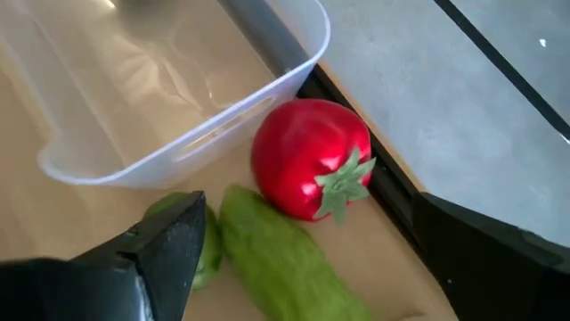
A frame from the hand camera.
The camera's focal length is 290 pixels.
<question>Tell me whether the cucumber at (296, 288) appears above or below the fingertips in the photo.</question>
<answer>Below</answer>
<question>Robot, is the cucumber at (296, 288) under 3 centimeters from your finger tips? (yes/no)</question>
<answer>No</answer>
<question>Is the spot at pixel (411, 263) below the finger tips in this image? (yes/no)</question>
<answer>Yes</answer>
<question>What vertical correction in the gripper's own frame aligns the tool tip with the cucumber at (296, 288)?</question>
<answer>5.5 centimeters down</answer>
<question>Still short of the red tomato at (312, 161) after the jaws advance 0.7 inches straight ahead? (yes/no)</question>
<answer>Yes</answer>
